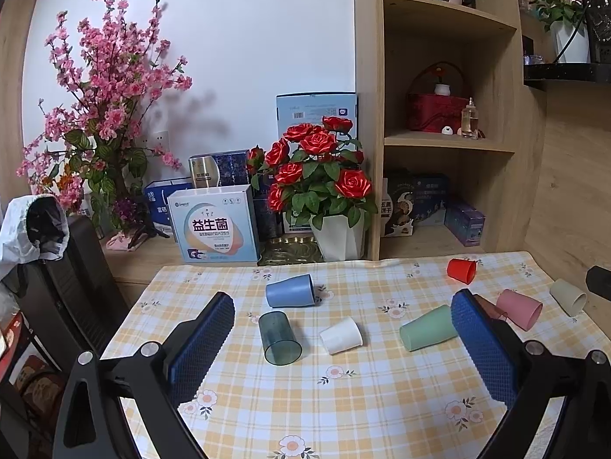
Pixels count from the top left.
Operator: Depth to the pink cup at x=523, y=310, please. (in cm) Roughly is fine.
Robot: ~47 cm
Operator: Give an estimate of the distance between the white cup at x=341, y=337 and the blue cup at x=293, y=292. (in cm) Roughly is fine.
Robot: ~17 cm
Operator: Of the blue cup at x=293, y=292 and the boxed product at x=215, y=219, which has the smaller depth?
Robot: the blue cup
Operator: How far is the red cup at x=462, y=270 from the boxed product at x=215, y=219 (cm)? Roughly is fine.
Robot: ~73 cm
